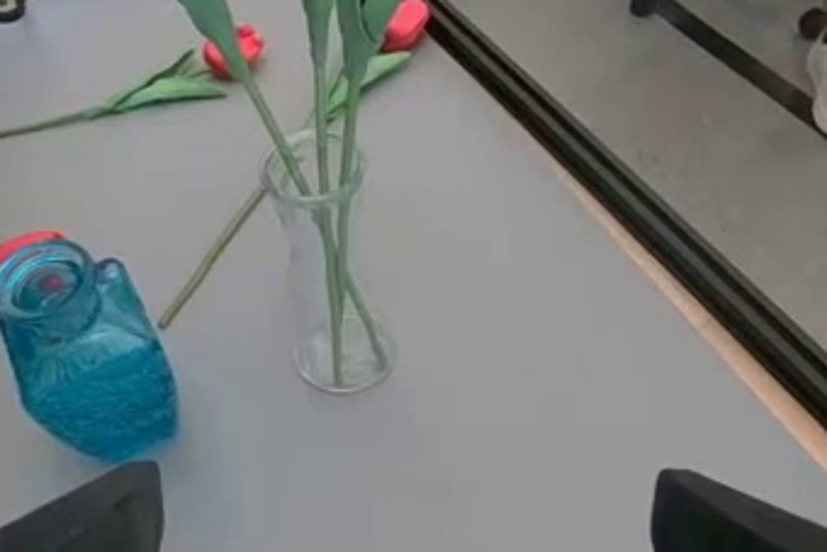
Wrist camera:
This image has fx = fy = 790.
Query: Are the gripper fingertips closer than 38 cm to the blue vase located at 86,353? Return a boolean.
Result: True
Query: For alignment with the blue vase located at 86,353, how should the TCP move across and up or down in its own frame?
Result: 12.3 cm left and 6.3 cm down
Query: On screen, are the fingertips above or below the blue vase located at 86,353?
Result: Below
